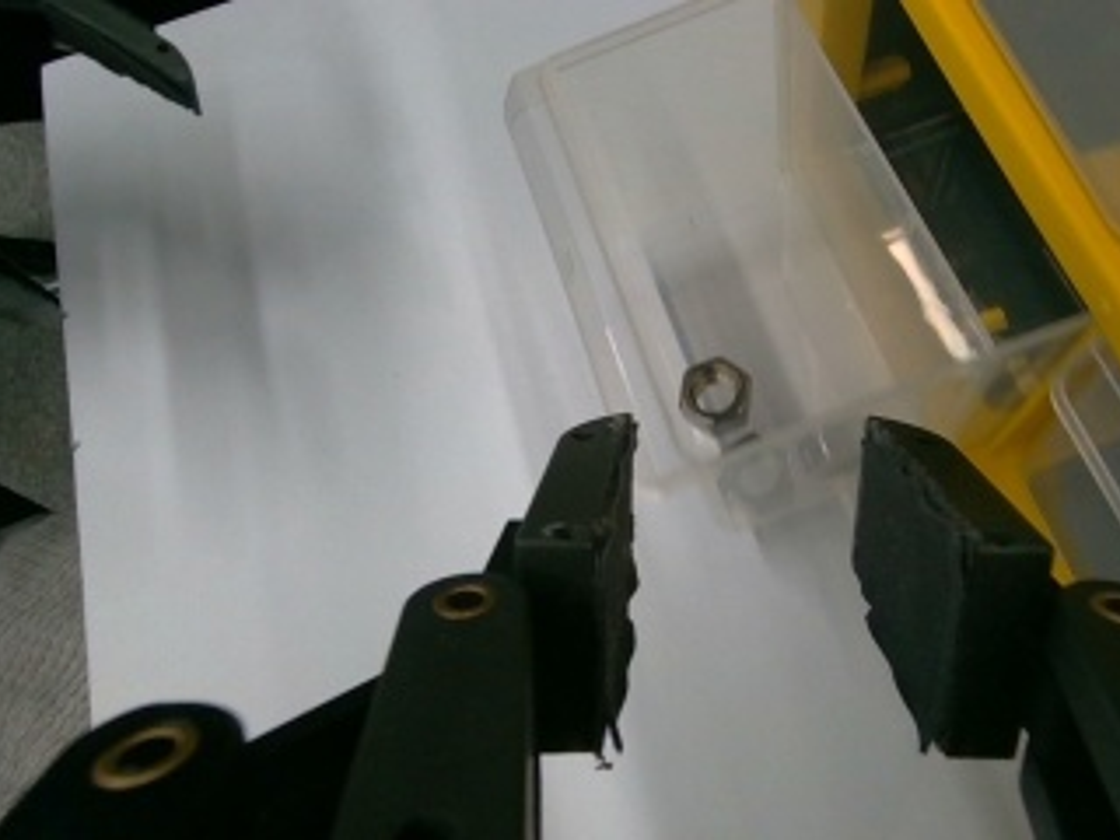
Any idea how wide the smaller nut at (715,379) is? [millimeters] Somewhere near 23 millimeters.
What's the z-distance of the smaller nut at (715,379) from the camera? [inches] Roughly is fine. I'd say 10 inches.
